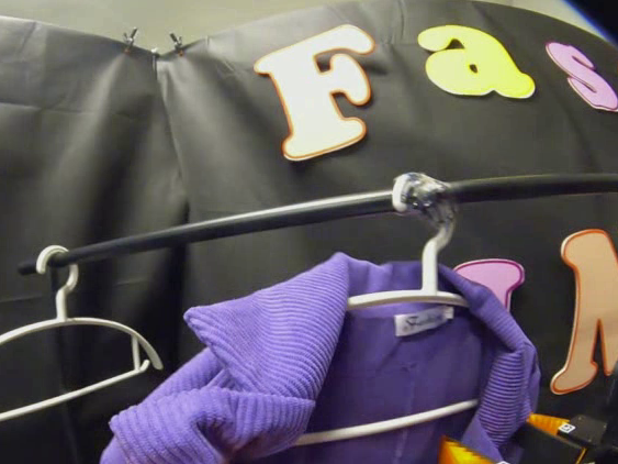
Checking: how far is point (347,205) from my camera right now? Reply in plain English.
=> Relative to the camera, point (347,205) sits at a depth of 9.9 in.
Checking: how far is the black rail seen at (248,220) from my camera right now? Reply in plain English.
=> Relative to the camera, the black rail seen at (248,220) sits at a depth of 10.3 in.
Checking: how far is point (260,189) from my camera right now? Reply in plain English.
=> Relative to the camera, point (260,189) sits at a depth of 27.9 in.
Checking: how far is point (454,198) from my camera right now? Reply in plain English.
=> Relative to the camera, point (454,198) sits at a depth of 9.3 in.
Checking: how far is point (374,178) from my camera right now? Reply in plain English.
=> Relative to the camera, point (374,178) sits at a depth of 24.4 in.
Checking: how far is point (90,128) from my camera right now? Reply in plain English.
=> Relative to the camera, point (90,128) sits at a depth of 21.5 in.
